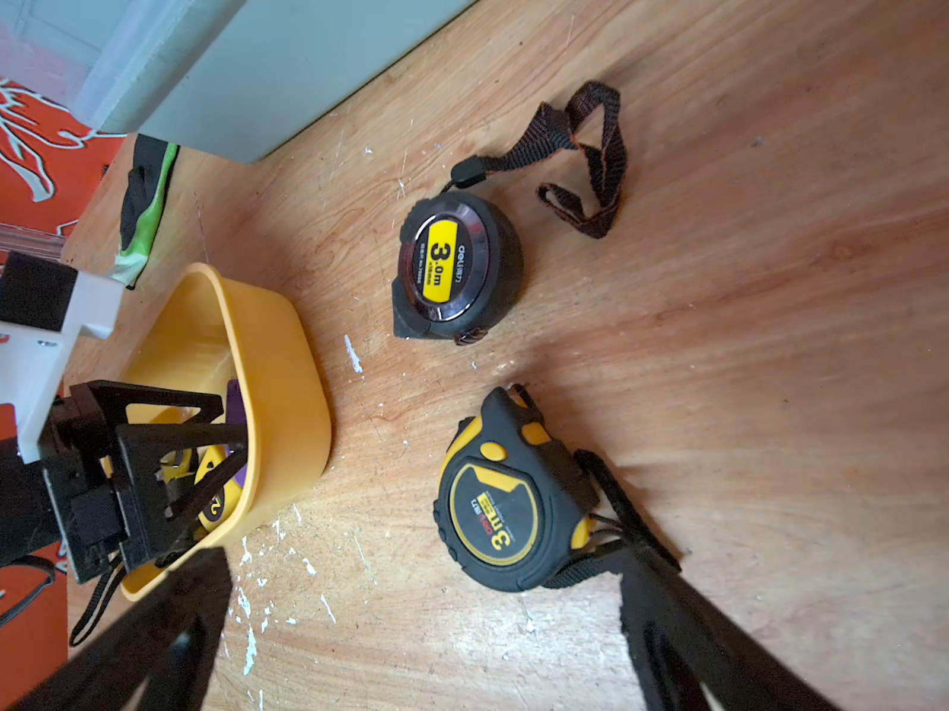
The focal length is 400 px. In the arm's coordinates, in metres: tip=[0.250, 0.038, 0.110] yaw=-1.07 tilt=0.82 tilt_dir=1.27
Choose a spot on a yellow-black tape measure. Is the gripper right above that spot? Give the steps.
Yellow-black tape measure: at (508, 492)
Spot straight below the gripper: (536, 508)
Error right in the picture ≈ -0.011 m
Error up in the picture ≈ 0.003 m
Picture right, in the arm's axes = (cos(yaw), sin(yaw)) = (cos(-1.07), sin(-1.07)) = (0.480, -0.877)
Picture up, in the arm's axes = (-sin(yaw), cos(yaw)) = (0.877, 0.480)
Move = error right * picture right + error up * picture up = -0.011 * (0.480, -0.877) + 0.003 * (0.877, 0.480) = (-0.003, 0.011) m
Target = tip + move = (0.250, 0.038) + (-0.003, 0.011) = (0.247, 0.049) m
Distance to move = sqrt((-0.003)^2 + 0.011^2) = 0.011 m
Lined up (within 0.02 m)? 0.011 < 0.02, so yes
